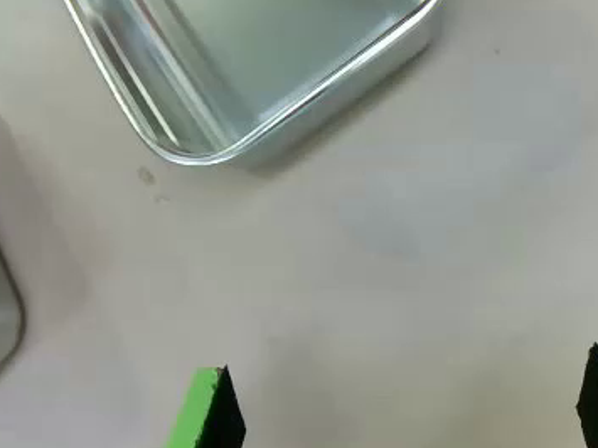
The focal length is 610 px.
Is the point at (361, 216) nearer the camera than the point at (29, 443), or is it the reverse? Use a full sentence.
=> The point at (361, 216) and the point at (29, 443) differ in depth, and the closer of them is the point at (361, 216).
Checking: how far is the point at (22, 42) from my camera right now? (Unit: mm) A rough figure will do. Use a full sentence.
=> Along the camera's viewing axis, the point at (22, 42) is 295 mm out.
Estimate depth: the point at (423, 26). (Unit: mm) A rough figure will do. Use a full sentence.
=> As far as I can tell, the point at (423, 26) is 199 mm from the camera.
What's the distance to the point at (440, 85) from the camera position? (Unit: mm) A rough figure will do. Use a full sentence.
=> The estimated depth of the point at (440, 85) from the camera is 234 mm.
